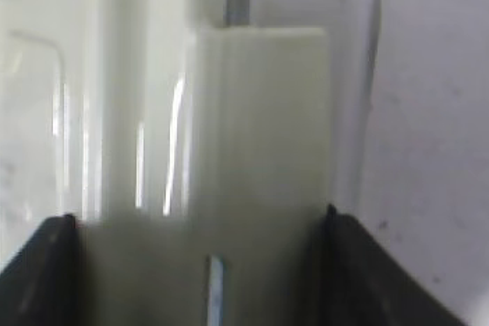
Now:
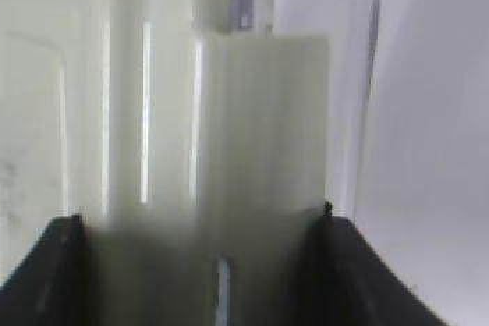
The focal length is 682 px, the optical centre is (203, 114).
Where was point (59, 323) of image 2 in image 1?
on the gripper
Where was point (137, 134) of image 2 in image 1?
moved
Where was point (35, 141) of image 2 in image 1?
moved
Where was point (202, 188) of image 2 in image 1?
moved
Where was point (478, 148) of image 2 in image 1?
[453, 23]
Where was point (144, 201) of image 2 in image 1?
moved
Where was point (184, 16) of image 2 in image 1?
moved
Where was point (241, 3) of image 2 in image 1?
moved
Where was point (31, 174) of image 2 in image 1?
moved
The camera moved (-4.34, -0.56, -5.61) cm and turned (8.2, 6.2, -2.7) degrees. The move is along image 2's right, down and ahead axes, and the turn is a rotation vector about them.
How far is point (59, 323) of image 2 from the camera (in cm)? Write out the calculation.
Match in image 1: it moves with the camera, so can't triangulate
Depth by eye ≈ 8.8 cm
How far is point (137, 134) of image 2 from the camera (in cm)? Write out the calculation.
Match in image 1: it moved, so can't triangulate
Depth by eye ≈ 9.9 cm
